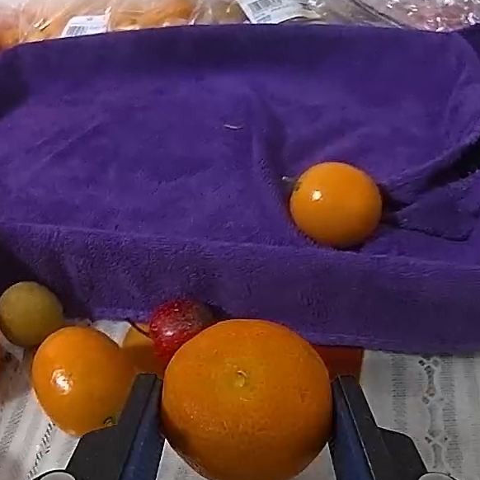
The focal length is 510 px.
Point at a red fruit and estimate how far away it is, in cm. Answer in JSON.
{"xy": [179, 317], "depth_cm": 16.0}
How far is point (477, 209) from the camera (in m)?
0.173
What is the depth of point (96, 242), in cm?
16.2
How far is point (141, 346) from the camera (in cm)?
17.5
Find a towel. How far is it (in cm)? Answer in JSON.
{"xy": [124, 172], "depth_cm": 24.9}
